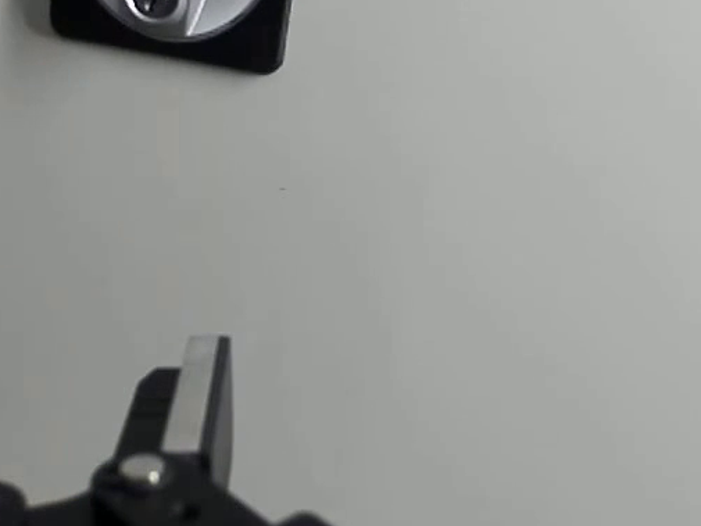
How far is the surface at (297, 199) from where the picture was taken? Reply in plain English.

14.3 inches, roughly.

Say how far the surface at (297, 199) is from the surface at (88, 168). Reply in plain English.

3.4 inches

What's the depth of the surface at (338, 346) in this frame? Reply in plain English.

I'd say 14.9 inches.

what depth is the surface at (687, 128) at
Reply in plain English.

13.3 inches.

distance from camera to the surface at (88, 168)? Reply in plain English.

Estimated at 14.6 inches.

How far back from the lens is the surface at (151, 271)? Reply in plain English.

Approximately 15.0 inches.

